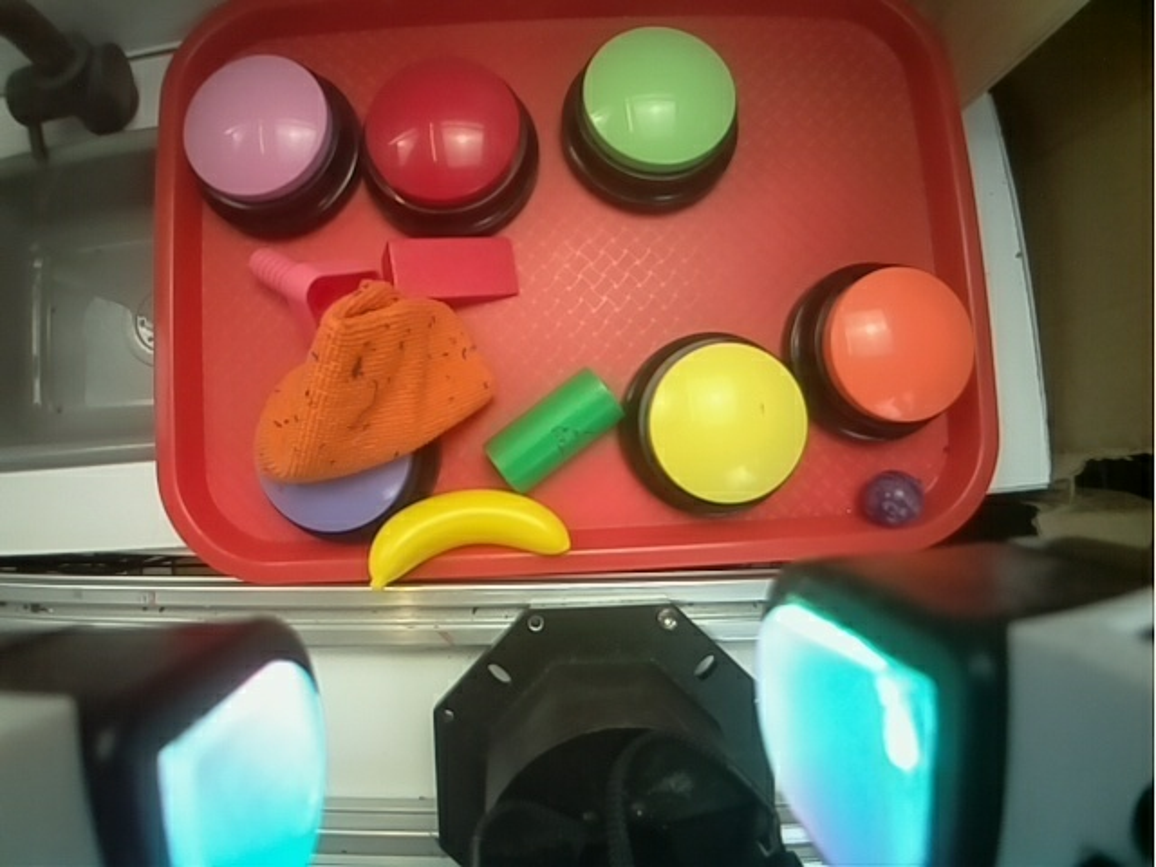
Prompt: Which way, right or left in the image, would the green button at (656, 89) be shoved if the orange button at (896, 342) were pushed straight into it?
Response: left

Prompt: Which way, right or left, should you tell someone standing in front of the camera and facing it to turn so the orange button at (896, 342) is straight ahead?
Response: left

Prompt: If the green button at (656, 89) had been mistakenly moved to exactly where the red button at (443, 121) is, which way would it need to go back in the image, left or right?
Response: right

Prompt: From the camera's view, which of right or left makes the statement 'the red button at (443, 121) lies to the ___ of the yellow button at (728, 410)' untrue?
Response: right

